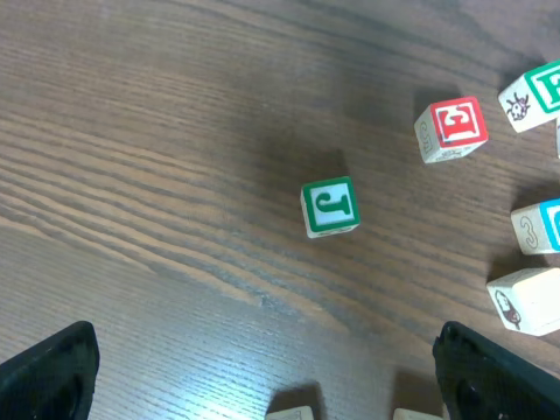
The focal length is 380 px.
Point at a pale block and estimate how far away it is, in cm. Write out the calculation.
Position in the image: (533, 296)
Endpoints: (523, 269), (548, 332)
Apparent span = √((548 - 523)² + (332 - 269)²) = 68 px
True span ≈ 3.6 cm
Depth = focal length · true span / apparent span = 380 · 3.6 / 68 = 20.1 cm
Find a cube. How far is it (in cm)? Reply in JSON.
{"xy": [557, 225], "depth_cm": 21.7}
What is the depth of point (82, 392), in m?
0.090
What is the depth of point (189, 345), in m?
0.248
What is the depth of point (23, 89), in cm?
28.9
